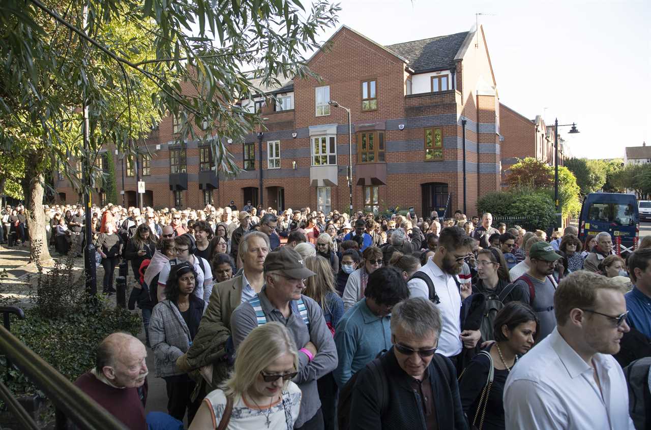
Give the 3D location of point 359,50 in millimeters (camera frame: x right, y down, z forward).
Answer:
(2096, -10228, 30484)

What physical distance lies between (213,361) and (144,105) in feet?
15.9

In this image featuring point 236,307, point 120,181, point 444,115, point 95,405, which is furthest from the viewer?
point 120,181

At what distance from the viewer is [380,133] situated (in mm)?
29688

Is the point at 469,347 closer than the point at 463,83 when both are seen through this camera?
Yes

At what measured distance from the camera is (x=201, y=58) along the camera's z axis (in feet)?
16.8

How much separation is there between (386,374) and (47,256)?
18.6m

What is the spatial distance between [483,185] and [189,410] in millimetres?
28379

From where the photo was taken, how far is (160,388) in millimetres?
6422

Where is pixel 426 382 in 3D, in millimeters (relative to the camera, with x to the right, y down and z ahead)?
(577, 960, 2811)

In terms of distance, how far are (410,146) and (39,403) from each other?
85.8 feet

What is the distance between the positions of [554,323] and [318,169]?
27148 mm

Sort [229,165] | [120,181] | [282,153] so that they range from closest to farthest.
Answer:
1. [229,165]
2. [282,153]
3. [120,181]

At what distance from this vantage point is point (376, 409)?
8.66 ft

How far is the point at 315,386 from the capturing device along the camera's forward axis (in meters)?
3.52

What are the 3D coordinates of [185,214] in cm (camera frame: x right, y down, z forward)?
(-537, -1, 1891)

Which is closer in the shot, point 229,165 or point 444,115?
point 229,165

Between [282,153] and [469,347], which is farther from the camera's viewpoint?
[282,153]

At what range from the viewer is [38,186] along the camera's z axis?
17.2 meters

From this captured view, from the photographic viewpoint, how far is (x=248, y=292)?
169 inches

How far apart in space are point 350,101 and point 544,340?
2922 centimetres

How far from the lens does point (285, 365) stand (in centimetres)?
267

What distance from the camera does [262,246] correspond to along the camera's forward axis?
4.46 metres
